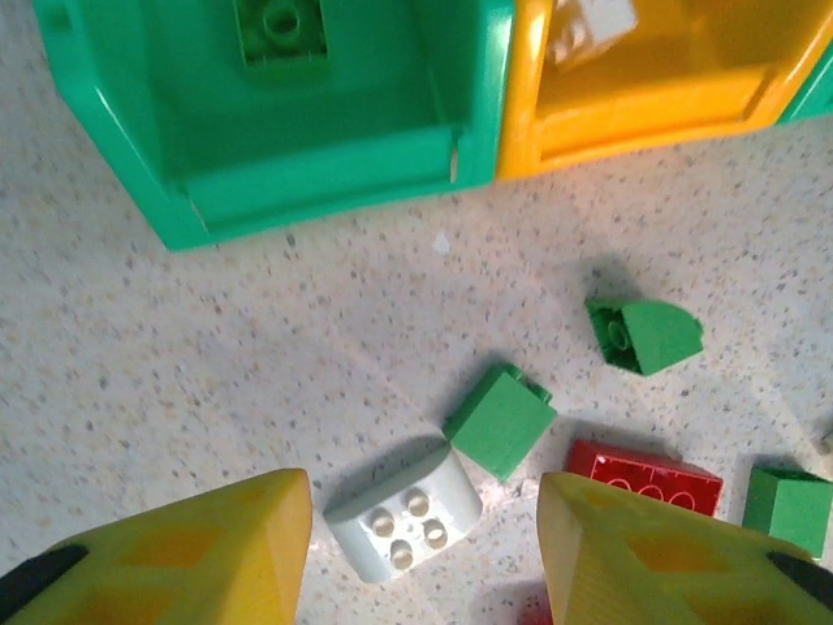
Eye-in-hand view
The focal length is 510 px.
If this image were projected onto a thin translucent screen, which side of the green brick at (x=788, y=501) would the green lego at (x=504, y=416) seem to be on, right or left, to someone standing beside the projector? Left
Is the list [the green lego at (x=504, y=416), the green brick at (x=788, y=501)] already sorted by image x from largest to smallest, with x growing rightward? No
